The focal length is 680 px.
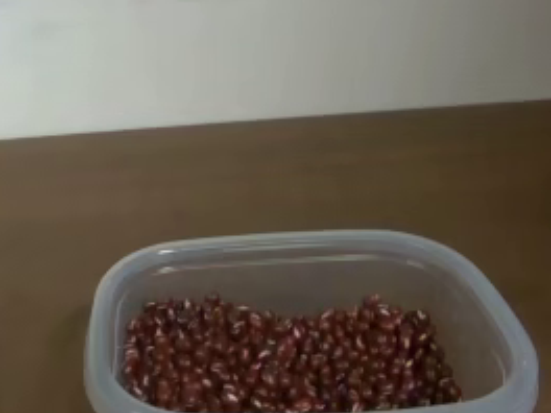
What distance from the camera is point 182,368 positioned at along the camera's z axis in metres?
0.276

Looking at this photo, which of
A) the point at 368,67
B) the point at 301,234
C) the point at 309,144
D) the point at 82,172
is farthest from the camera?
the point at 368,67

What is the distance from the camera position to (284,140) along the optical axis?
1.944 ft

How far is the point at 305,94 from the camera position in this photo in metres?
0.628

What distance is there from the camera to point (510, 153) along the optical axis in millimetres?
576

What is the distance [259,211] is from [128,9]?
0.214 m

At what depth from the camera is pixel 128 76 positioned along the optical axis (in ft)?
1.925

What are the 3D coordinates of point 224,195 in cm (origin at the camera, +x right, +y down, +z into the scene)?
(-3.9, -0.9, 51.0)

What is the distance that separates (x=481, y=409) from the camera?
241 mm

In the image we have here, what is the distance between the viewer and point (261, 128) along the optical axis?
2.016 feet

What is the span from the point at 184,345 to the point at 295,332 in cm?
4.9

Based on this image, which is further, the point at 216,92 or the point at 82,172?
the point at 216,92

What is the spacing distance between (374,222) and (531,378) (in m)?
0.232

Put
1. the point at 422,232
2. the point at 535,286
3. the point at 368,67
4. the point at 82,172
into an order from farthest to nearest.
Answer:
the point at 368,67 > the point at 82,172 > the point at 422,232 > the point at 535,286

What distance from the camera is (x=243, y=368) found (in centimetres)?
28.0

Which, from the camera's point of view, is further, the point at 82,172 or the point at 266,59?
the point at 266,59

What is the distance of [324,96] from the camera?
0.633 m

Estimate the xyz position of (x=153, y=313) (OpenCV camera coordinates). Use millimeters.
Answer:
(-55, 49, 302)

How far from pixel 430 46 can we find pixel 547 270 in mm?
259

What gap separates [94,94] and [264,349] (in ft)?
1.218

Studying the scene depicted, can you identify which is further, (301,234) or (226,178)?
(226,178)

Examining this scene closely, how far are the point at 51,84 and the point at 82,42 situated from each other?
4.8 centimetres

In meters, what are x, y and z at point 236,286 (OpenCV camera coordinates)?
(-0.019, 0.037, 0.319)
